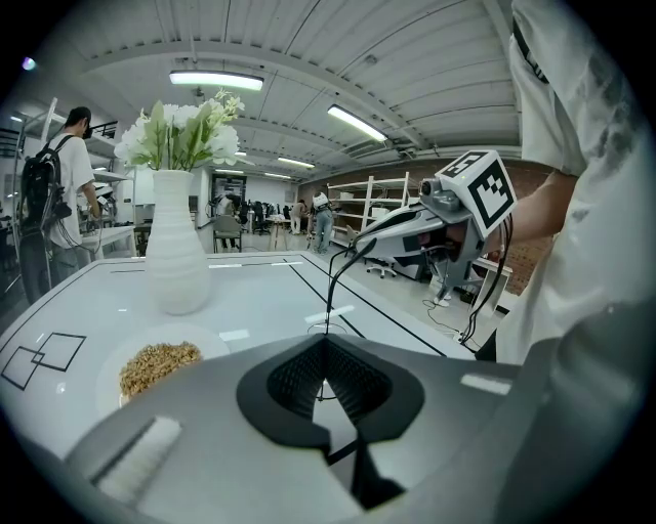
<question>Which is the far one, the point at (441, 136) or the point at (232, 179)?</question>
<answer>Probably the point at (232, 179).</answer>
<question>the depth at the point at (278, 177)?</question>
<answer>Its depth is about 5.18 meters.</answer>
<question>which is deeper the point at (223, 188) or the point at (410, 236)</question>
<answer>The point at (223, 188).</answer>
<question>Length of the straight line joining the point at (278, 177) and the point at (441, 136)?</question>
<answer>5.07 meters or so.</answer>
